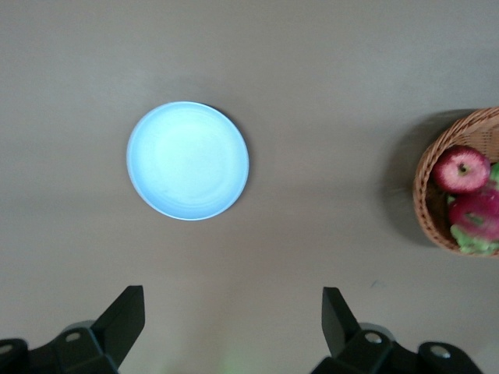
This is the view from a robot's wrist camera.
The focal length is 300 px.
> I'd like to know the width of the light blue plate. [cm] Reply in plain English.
20.3 cm, roughly.
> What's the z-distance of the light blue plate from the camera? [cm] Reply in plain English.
51.9 cm or so.
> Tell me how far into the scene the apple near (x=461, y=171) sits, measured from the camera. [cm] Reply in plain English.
It's roughly 43.6 cm from the lens.
